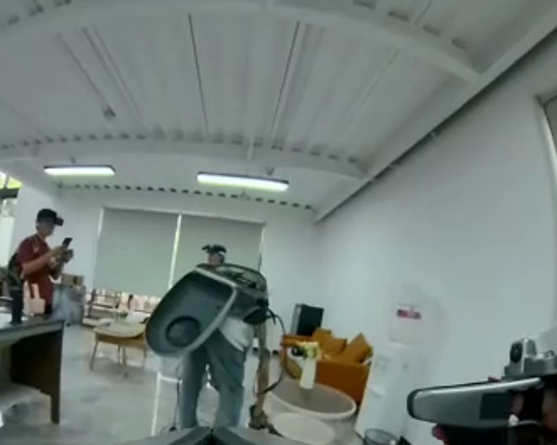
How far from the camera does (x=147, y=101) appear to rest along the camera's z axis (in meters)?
2.468

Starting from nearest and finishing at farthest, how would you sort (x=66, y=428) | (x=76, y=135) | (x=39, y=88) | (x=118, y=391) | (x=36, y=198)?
(x=66, y=428) < (x=118, y=391) < (x=39, y=88) < (x=76, y=135) < (x=36, y=198)

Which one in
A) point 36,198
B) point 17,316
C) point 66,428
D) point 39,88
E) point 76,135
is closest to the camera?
point 17,316

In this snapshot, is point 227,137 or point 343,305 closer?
point 227,137

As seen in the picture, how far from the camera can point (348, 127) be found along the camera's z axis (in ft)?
9.385

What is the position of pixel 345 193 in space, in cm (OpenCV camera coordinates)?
(98.7, -45.1, 404.9)

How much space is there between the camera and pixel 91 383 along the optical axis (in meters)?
1.551

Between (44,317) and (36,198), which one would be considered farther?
(36,198)

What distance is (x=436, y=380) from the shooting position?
1.643m

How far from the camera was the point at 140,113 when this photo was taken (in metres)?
2.631

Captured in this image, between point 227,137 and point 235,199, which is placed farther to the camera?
point 235,199

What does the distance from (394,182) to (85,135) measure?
150.32 inches

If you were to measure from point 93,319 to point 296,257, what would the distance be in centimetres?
398.7

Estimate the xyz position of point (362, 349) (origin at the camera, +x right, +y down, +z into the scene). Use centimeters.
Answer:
(97.1, 130.6, 259.1)

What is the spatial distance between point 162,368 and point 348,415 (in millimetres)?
2243

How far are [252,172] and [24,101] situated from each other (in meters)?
3.086

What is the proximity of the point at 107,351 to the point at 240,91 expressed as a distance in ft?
11.283

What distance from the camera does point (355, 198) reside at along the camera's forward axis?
4.049m

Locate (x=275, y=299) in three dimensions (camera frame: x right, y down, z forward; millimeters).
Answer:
(-9, 1354, 4510)

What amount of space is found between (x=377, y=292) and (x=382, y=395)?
4.302 ft

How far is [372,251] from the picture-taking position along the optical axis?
323.7 centimetres

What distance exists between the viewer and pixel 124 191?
14.401 ft

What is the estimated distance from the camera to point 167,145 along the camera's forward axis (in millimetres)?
3098
